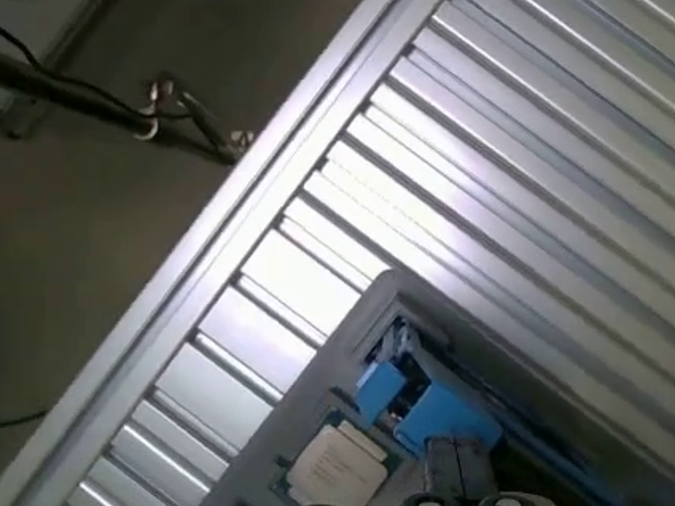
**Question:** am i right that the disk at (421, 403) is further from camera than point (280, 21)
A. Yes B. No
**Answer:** B

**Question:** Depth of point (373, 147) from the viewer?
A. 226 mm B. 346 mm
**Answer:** B

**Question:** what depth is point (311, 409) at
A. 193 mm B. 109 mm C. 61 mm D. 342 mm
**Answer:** D

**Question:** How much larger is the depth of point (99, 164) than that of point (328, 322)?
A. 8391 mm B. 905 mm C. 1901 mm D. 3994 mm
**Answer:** B

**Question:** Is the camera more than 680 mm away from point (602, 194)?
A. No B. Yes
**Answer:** A

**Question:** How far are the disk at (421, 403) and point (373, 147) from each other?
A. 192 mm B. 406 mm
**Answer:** A

